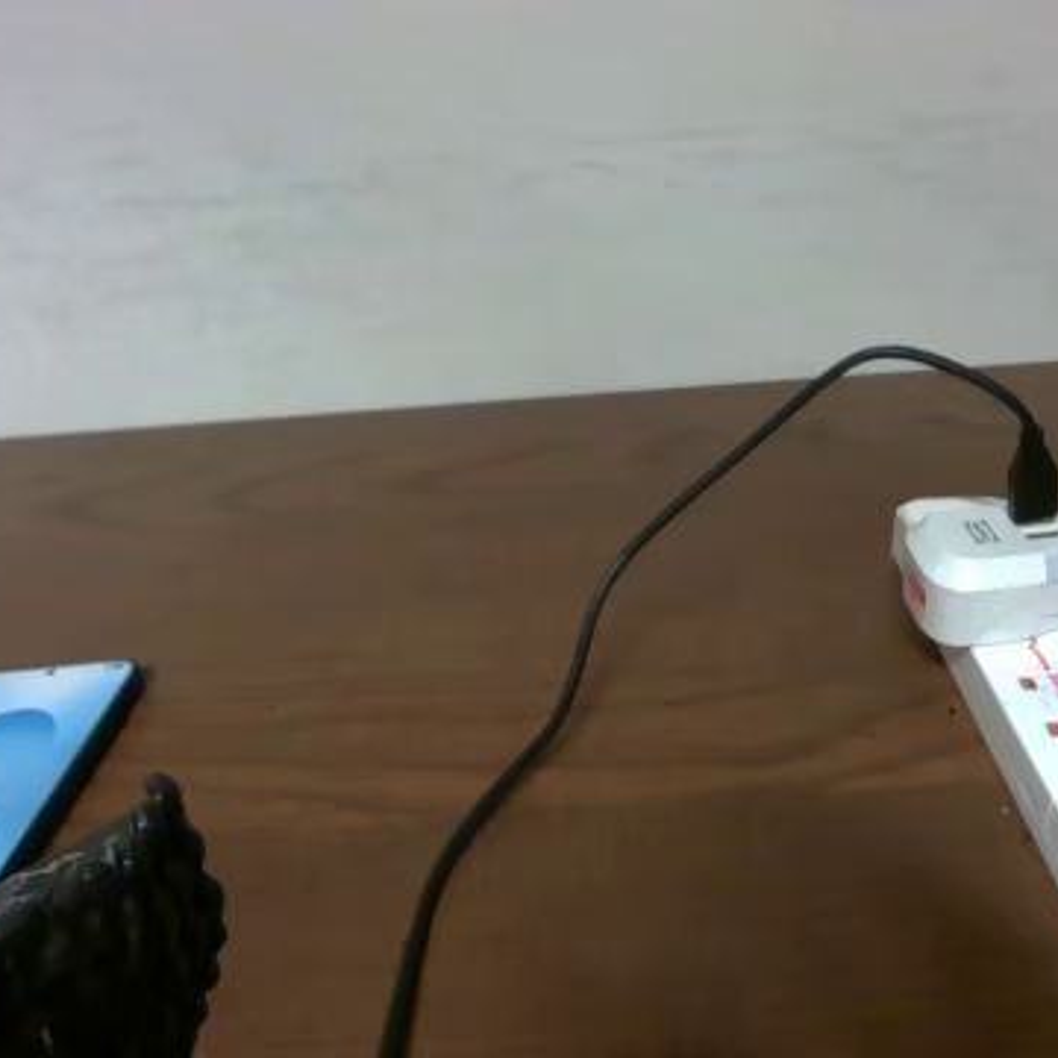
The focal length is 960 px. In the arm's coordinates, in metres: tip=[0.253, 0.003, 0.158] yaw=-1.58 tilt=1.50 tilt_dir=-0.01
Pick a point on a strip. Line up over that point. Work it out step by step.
Strip: pixel (1050, 692)
Going straight down, the gripper lands: below the image
Offset right in the image ≈ 0.125 m
Offset up in the image ≈ 0.190 m
Image right, in the arm's axes = (cos(yaw), sin(yaw)) = (cos(-1.58), sin(-1.58)) = (-0.009, -1.000)
Image up, in the arm's axes = (-sin(yaw), cos(yaw)) = (1.000, -0.009)
Move = offset right × image right + offset up × image up = 0.125 × (-0.009, -1.000) + 0.190 × (1.000, -0.009) = (0.189, -0.127) m
New position = tip + move = (0.253, 0.003) + (0.189, -0.127) = (0.442, -0.124) m
Distance to move = √(0.189² + (-0.127)²) = 0.228 m
Lined up before the move (within 0.02 m)? 0.228 ≥ 0.02, so no
